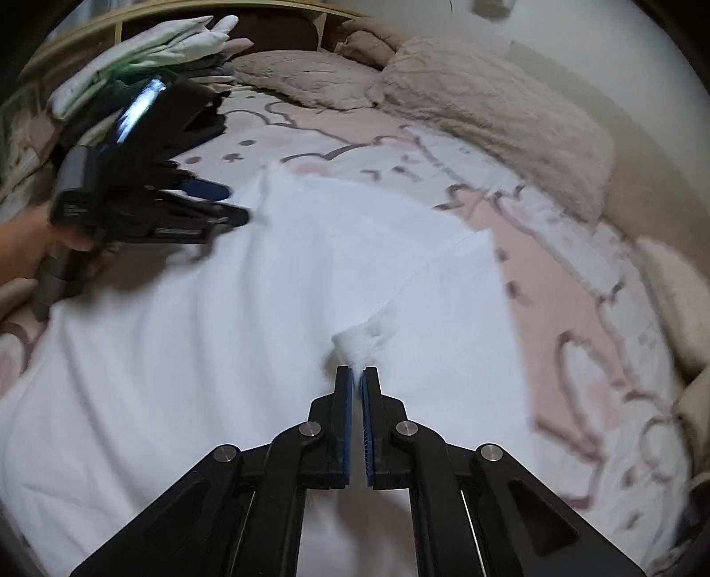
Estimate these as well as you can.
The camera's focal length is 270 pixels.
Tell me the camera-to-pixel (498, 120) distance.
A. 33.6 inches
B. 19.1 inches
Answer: B. 19.1 inches
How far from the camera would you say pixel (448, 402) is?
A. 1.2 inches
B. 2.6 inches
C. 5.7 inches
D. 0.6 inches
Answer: C. 5.7 inches
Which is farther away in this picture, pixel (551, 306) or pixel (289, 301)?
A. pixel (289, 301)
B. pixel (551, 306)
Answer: B. pixel (551, 306)
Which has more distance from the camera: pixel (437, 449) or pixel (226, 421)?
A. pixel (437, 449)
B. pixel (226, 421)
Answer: B. pixel (226, 421)
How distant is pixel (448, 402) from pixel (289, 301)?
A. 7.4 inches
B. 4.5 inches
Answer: B. 4.5 inches
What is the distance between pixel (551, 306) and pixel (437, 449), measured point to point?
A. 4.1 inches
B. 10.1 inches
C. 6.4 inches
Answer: B. 10.1 inches
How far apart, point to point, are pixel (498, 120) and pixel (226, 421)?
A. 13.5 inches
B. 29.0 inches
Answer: B. 29.0 inches
